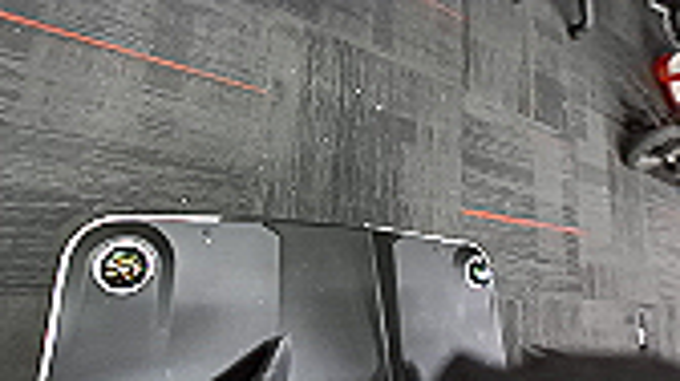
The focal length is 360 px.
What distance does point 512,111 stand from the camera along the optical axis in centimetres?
123.0

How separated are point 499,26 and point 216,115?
1.071 metres

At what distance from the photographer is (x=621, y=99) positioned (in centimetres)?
169.3

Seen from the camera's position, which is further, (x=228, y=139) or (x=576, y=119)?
(x=576, y=119)

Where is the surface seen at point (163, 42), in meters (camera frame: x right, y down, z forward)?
(-0.323, -0.298, 0.681)

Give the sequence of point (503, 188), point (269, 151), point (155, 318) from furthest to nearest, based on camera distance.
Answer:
point (503, 188)
point (269, 151)
point (155, 318)

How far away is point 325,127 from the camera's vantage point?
85.0 centimetres

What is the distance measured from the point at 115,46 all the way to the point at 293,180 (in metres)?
0.405

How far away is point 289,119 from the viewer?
80.2cm

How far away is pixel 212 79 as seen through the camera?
72.2cm

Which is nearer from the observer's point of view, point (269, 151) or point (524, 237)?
point (269, 151)

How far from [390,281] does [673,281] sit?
6.502 feet

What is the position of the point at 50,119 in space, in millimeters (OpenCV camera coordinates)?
(-454, -129, 574)

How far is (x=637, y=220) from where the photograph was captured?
5.327ft

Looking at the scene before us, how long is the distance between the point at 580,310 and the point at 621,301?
1.047 feet

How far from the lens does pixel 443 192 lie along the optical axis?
1019 millimetres

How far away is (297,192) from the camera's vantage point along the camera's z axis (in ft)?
2.596

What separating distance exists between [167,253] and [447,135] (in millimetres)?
867

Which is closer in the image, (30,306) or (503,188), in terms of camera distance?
(30,306)

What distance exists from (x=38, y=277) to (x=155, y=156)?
10.08 inches

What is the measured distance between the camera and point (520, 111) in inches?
49.46

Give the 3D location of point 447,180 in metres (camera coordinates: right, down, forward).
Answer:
(0.318, -0.058, 1.032)

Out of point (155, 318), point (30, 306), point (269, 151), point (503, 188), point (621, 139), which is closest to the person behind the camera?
point (155, 318)
